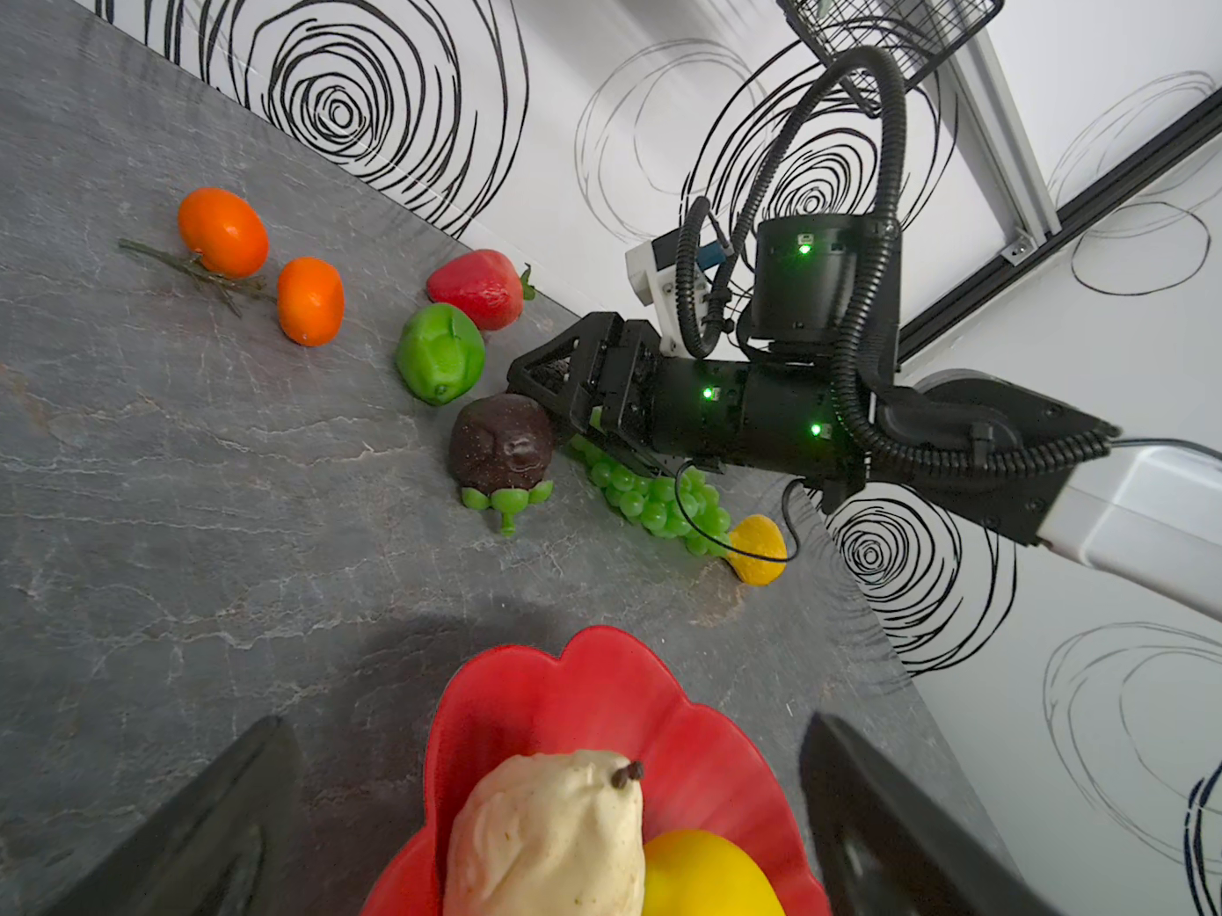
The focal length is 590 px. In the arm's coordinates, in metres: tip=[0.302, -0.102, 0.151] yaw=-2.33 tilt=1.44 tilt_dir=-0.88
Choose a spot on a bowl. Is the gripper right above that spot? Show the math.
Bowl: pixel (601, 697)
Going straight down, the gripper lands: below the image
Gap right in the image ≈ 0.130 m
Gap up in the image ≈ 0.098 m
Image right, in the arm's axes = (cos(yaw), sin(yaw)) = (cos(-2.33), sin(-2.33)) = (-0.688, -0.725)
Image up, in the arm's axes = (-sin(yaw), cos(yaw)) = (0.725, -0.688)
Move = gap right · image right + gap up · image up = 0.130 · (-0.688, -0.725) + 0.098 · (0.725, -0.688) = (-0.018, -0.162) m
Goal = tip + move = (0.302, -0.102) + (-0.018, -0.162) = (0.284, -0.264) m
Length of the move = √((-0.018)² + (-0.162)²) = 0.163 m
Lined up (within 0.02 m)? 0.163 ≥ 0.02, so no
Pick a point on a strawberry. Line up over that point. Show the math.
Strawberry: pixel (479, 283)
Going straight down, the gripper lands: below the image
Gap right in the image ≈ 0.027 m
Gap up in the image ≈ 0.359 m
Image right, in the arm's axes = (cos(yaw), sin(yaw)) = (cos(-2.33), sin(-2.33)) = (-0.688, -0.725)
Image up, in the arm's axes = (-sin(yaw), cos(yaw)) = (0.725, -0.688)
Move = gap right · image right + gap up · image up = 0.027 · (-0.688, -0.725) + 0.359 · (0.725, -0.688) = (0.242, -0.267) m
Goal = tip + move = (0.302, -0.102) + (0.242, -0.267) = (0.544, -0.369) m
Length of the move = √(0.242² + (-0.267)²) = 0.360 m
Lined up before the move (within 0.02 m)? 0.360 ≥ 0.02, so no
